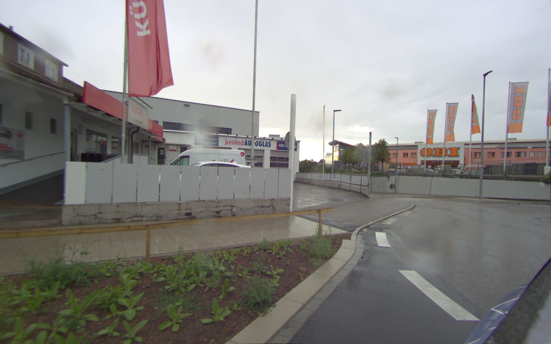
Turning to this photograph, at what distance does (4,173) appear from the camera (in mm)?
9339

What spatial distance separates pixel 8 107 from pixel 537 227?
17168 millimetres

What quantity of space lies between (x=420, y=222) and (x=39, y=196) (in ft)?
39.7

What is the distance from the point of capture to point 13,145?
970 centimetres

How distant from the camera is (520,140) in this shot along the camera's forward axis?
73.7 meters

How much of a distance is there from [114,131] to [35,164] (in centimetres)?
1026

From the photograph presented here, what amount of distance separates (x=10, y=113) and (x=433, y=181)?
126 ft

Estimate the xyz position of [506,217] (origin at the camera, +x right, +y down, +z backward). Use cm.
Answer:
(864, 173, -1046)

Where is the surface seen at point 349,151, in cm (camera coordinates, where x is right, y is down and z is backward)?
(1886, -408, -6868)

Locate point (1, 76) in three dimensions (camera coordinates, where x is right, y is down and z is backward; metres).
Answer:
(-7.62, -2.50, -8.04)

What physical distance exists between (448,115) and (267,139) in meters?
21.9

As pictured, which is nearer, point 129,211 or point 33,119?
point 129,211

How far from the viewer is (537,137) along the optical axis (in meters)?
72.3

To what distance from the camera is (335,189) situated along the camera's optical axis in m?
22.7

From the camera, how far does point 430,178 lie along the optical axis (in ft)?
117

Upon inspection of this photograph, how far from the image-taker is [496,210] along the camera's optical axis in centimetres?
1287

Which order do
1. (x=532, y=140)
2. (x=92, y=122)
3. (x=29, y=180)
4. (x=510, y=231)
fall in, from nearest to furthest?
(x=510, y=231) → (x=29, y=180) → (x=92, y=122) → (x=532, y=140)

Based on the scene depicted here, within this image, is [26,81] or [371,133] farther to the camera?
[371,133]

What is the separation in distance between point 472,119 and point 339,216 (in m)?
28.7

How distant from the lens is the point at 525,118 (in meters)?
25.2

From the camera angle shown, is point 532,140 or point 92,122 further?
point 532,140

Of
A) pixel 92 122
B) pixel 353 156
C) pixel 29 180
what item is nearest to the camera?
pixel 29 180

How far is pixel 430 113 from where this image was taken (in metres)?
37.3
